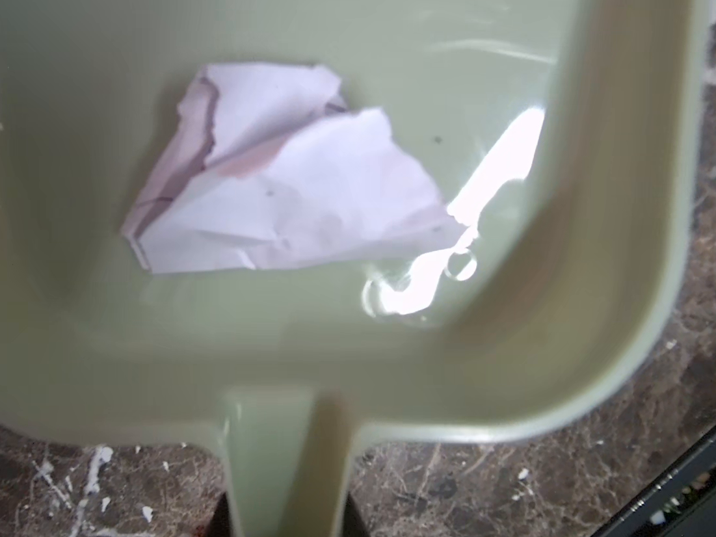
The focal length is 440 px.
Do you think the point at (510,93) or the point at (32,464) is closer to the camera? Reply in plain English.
Should be the point at (510,93).
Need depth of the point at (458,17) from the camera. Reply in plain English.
That's 7.7 cm.
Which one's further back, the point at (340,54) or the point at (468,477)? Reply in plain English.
The point at (468,477) is more distant.
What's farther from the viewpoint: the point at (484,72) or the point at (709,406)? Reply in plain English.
The point at (709,406) is the more distant one.
